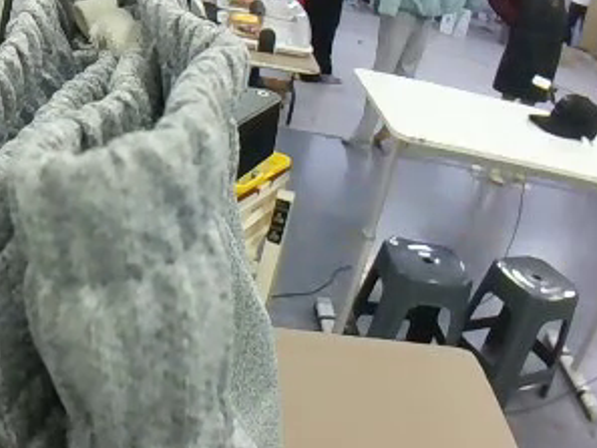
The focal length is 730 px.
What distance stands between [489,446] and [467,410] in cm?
6.4

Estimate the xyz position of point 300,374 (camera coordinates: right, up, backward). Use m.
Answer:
(0.005, -0.176, -0.846)

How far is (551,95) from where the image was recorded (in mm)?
2214

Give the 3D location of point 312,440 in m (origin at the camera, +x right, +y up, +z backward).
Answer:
(0.019, -0.229, -0.753)

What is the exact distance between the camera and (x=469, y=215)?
3.643 metres

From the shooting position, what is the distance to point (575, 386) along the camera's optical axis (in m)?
2.445

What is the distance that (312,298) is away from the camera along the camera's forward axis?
8.689 ft

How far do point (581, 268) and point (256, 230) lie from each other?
82.64 inches

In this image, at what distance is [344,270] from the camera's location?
2892 mm

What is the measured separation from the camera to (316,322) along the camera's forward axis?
251.0 centimetres

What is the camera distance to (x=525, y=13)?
11.825 ft

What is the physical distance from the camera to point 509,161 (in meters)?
1.828

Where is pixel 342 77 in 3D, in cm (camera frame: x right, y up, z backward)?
(32.8, 103.3, -510.4)

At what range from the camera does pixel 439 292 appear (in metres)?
2.136
